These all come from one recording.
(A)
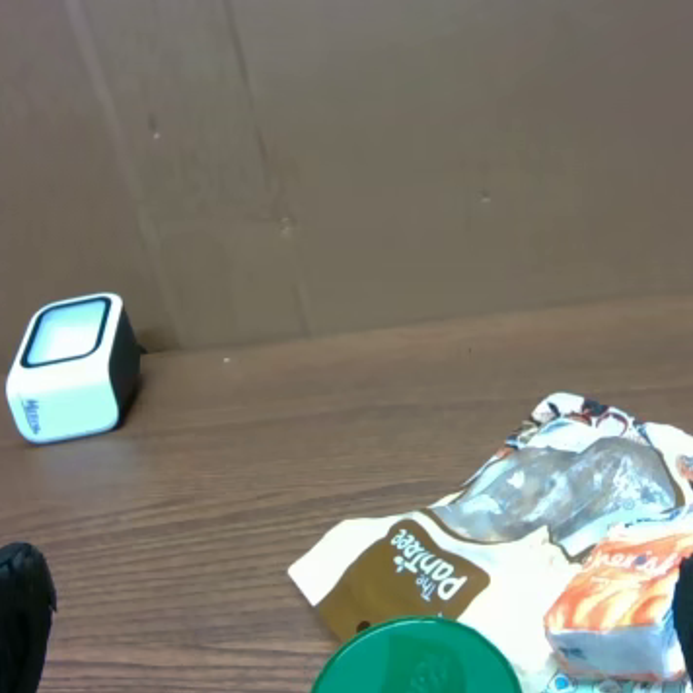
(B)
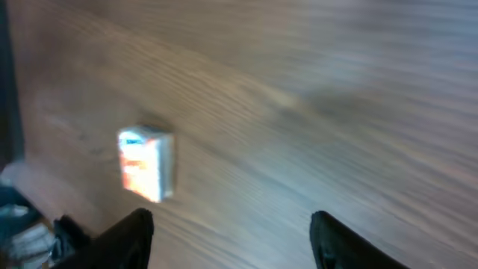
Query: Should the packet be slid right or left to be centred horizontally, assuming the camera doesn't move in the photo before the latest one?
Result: left
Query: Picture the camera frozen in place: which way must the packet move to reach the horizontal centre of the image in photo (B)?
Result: right
